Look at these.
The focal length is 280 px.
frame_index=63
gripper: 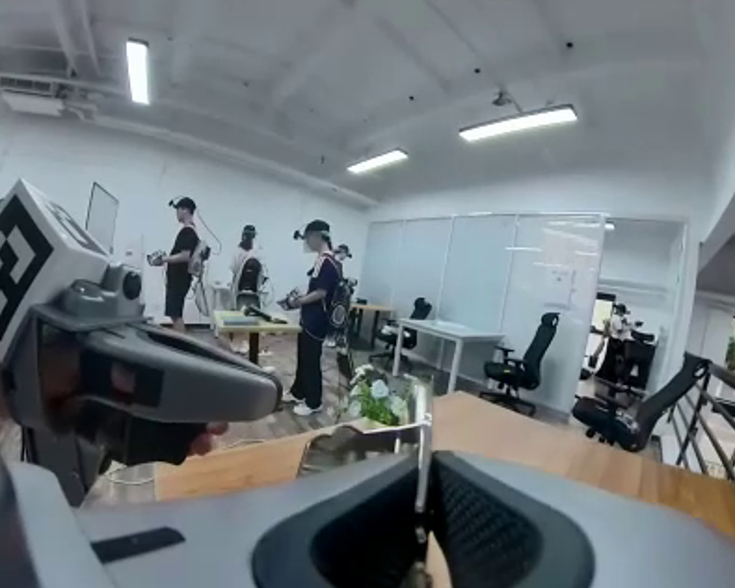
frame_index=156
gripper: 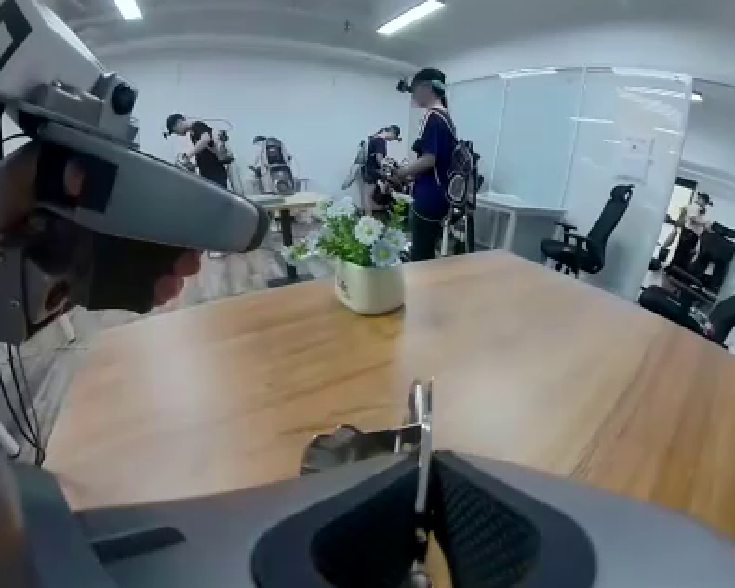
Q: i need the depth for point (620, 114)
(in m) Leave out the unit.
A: 1.76
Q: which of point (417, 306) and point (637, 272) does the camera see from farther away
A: point (637, 272)
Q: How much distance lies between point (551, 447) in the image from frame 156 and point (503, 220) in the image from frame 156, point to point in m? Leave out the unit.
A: 3.38
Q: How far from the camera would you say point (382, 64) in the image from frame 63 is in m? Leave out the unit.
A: 2.78
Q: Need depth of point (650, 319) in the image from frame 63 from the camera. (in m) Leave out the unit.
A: 2.55
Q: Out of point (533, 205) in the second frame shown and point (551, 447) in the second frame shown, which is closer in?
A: point (551, 447) in the second frame shown
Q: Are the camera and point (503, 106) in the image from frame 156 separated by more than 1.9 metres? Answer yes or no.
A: yes
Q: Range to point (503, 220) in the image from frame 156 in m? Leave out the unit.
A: 3.06
